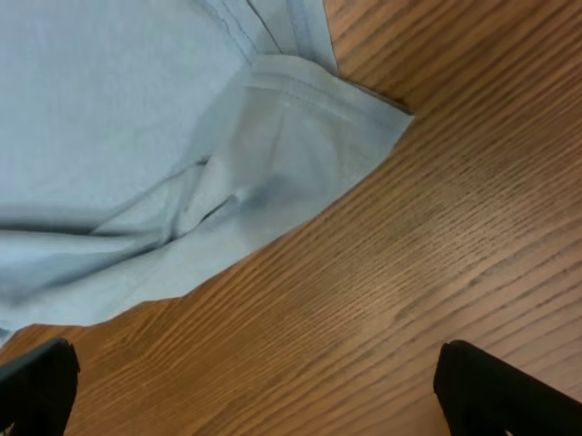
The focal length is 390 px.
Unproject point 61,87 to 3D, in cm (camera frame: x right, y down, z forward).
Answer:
(-12.6, -7.2, 20.4)

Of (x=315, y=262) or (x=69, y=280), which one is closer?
(x=315, y=262)

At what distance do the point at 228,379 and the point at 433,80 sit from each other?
23.2 cm

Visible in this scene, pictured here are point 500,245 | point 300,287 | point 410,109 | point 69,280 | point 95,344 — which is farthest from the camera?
point 95,344

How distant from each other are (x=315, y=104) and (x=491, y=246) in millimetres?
118

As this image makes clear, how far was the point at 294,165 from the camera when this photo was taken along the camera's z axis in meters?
0.208

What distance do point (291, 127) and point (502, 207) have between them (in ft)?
0.368

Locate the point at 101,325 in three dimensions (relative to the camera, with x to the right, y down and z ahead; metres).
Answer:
(-0.139, 0.079, 0.275)

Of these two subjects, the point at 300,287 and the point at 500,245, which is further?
the point at 300,287

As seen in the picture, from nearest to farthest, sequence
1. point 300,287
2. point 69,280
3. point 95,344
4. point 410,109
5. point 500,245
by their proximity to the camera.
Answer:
1. point 410,109
2. point 500,245
3. point 300,287
4. point 69,280
5. point 95,344

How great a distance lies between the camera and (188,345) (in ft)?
0.893

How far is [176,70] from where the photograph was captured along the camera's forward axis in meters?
0.194

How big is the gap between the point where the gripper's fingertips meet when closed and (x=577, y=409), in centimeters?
6.1

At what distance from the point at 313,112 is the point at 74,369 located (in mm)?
151

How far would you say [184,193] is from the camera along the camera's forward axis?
0.222 m

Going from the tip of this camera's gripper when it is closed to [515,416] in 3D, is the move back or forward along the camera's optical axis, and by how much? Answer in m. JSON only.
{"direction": "back", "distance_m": 0.023}

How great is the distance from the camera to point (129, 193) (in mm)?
227

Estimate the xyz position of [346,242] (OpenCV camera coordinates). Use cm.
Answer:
(3.0, 1.4, 22.3)

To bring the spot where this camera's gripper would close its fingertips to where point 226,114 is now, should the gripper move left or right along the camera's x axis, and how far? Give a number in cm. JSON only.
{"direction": "left", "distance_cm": 2.5}

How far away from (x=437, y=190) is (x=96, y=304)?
0.763 ft

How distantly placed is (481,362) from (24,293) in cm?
30.3

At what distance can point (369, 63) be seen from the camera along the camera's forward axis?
7.21 inches

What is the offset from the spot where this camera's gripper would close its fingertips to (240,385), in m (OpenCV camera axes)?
(-0.028, 0.087, 0.187)

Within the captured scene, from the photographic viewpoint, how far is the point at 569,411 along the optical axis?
6.4 cm

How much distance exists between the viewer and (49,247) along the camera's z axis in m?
0.251

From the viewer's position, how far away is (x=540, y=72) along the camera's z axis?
177 millimetres

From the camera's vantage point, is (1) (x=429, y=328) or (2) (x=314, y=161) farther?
(1) (x=429, y=328)
